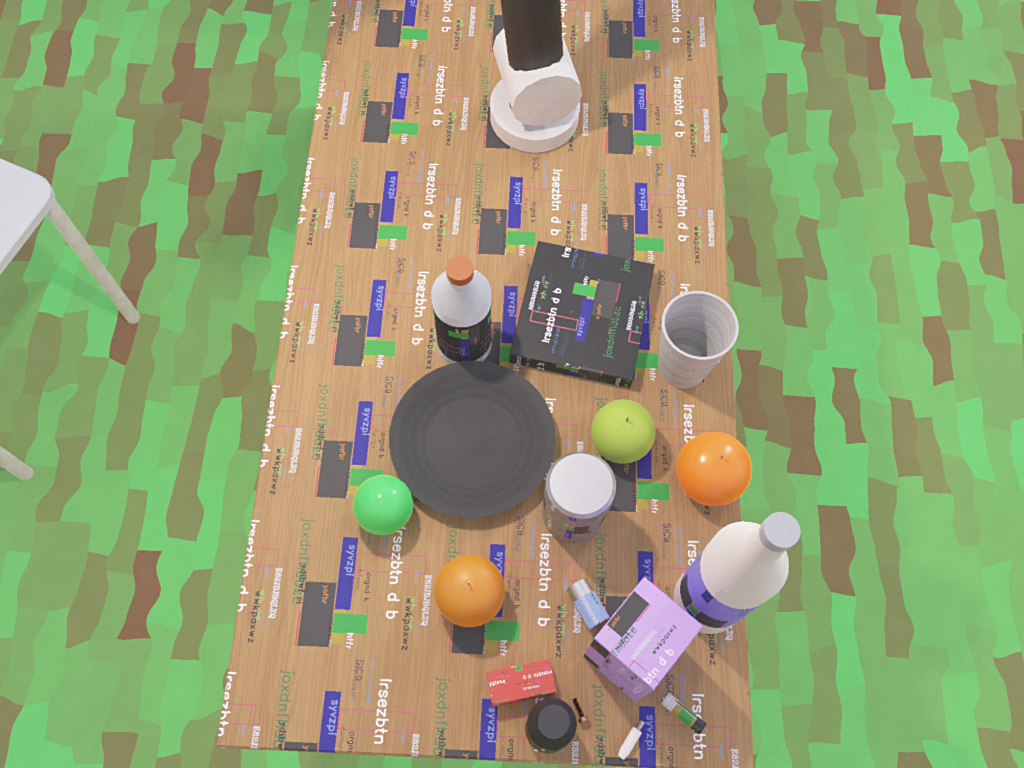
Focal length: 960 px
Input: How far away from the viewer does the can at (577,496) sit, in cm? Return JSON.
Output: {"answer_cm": 99.8}
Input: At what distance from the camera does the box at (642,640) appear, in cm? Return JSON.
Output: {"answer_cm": 92.2}
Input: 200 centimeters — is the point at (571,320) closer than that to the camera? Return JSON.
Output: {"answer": true}
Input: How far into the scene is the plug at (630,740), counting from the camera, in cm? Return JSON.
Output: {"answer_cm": 99.7}
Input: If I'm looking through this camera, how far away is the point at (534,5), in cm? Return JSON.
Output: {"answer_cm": 108.8}
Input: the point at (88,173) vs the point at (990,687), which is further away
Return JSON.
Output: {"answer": "point at (88,173)"}
